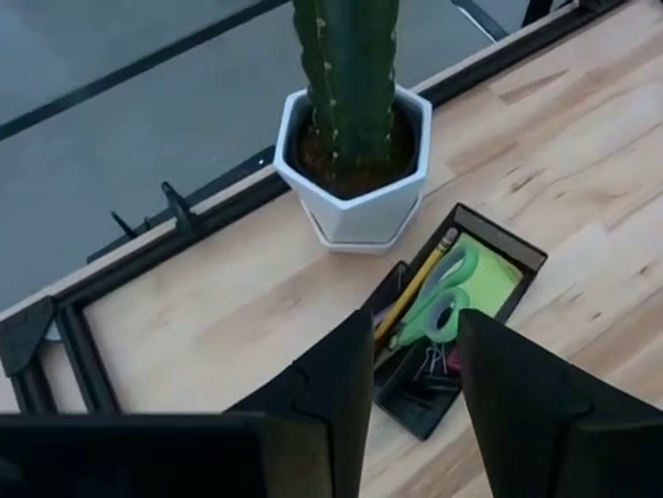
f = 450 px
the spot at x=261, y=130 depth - 168 centimeters
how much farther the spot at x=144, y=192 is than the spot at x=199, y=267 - 113 centimeters
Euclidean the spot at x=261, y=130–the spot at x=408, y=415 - 144 centimeters
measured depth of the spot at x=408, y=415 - 41 centimeters
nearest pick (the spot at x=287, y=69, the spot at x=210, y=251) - the spot at x=210, y=251
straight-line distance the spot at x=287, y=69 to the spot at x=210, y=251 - 146 centimeters
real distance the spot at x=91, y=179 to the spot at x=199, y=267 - 141 centimeters
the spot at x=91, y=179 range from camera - 170 centimeters
